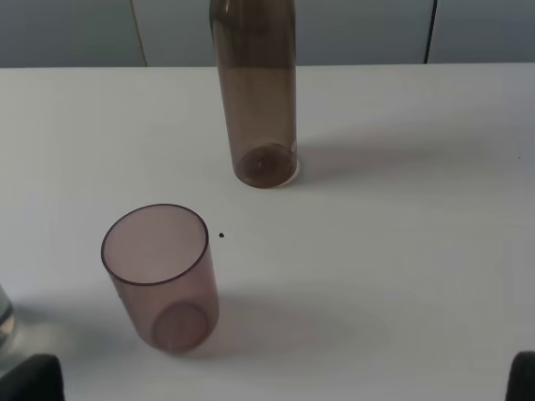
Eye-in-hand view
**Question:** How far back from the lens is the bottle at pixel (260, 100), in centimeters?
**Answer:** Approx. 46.2 cm.

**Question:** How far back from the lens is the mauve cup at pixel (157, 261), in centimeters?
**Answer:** Approx. 40.3 cm.

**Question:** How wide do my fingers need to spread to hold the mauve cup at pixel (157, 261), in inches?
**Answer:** Approx. 2.4 in.

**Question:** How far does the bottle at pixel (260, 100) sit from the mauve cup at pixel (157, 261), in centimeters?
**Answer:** Approx. 15.8 cm.

